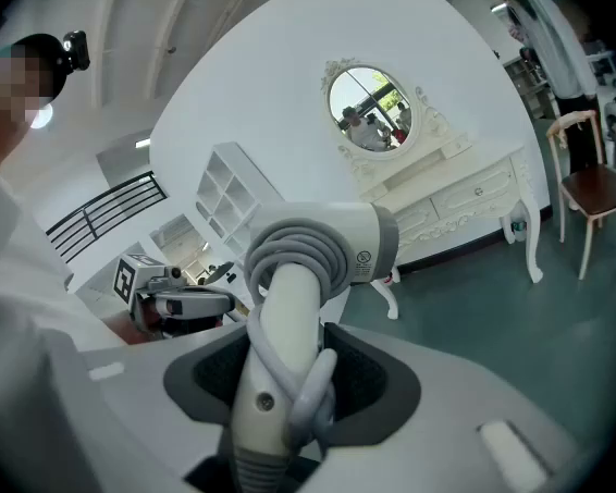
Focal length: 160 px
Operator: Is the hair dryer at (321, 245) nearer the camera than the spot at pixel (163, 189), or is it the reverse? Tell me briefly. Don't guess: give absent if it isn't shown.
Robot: The hair dryer at (321, 245), by the look of it.
